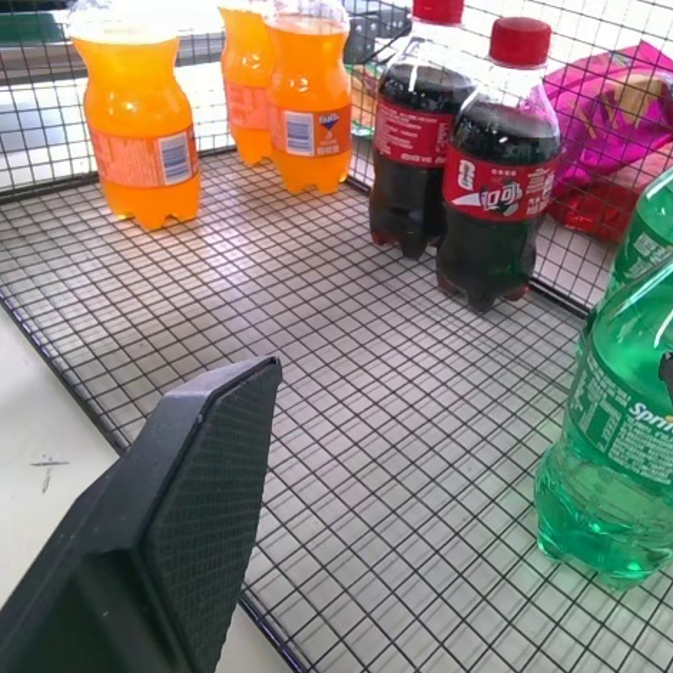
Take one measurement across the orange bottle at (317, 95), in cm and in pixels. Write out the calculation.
Physical span ≈ 5.8 cm
Opposite edges: (270, 97), (350, 95)
Span in pixels = √((350 − 270)² + (97 − 95)²) = 80 px
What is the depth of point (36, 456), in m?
0.244
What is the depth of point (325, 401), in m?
0.293
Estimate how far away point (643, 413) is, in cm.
17.1
